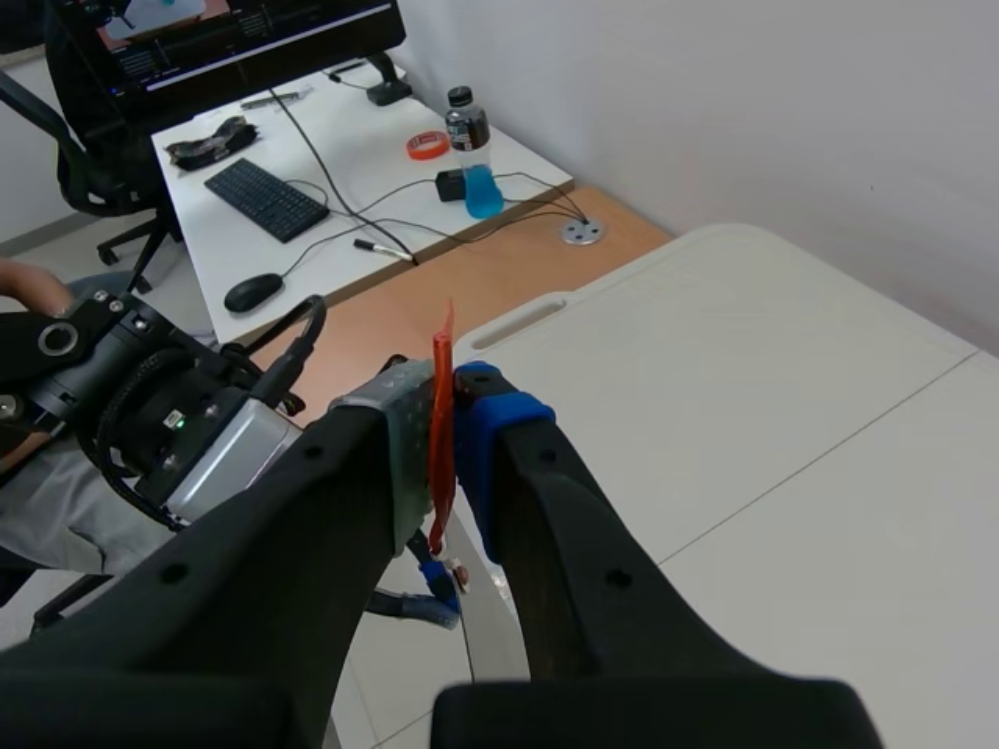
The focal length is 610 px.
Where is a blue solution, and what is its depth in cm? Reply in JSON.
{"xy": [484, 198], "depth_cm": 111.0}
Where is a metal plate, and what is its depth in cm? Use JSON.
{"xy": [578, 233], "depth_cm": 105.2}
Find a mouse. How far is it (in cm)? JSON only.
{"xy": [252, 292], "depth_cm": 104.6}
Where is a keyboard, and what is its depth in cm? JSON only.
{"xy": [266, 198], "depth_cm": 128.9}
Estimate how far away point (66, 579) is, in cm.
153.9
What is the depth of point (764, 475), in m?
0.440
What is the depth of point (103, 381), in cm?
27.6
